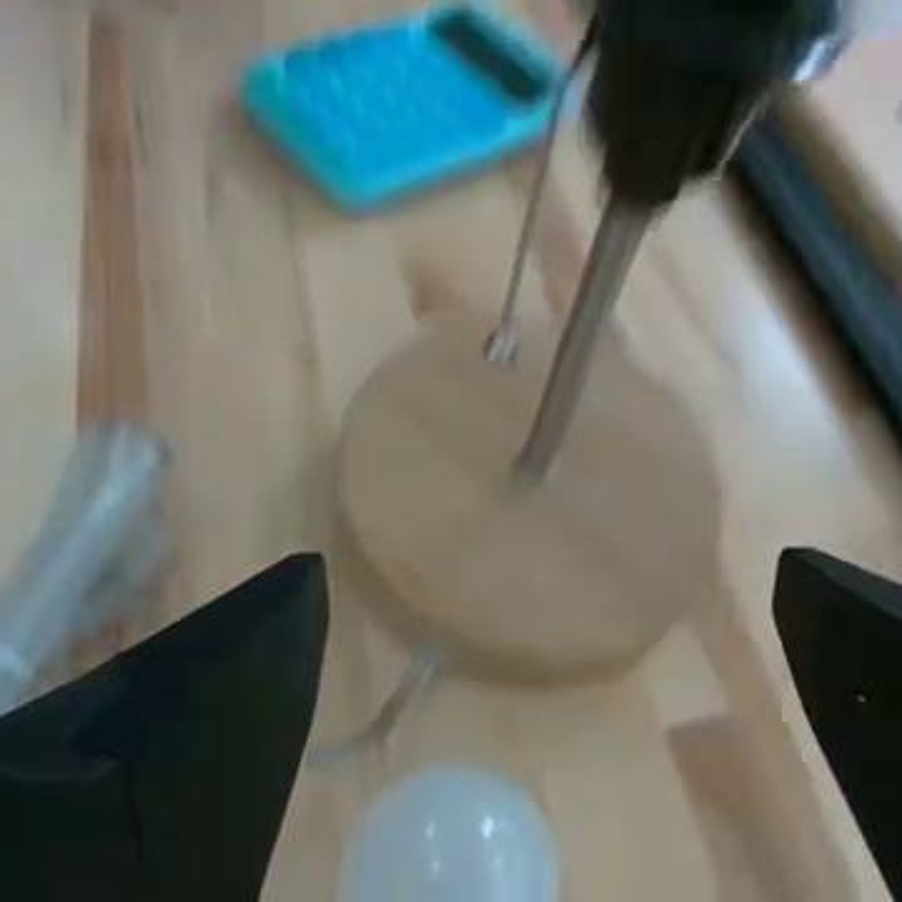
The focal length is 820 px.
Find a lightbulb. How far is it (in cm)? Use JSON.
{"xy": [447, 843], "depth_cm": 22.7}
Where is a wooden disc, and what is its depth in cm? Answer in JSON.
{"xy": [527, 532], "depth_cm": 27.9}
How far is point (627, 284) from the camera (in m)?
0.403
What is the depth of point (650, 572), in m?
0.279
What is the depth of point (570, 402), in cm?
25.6
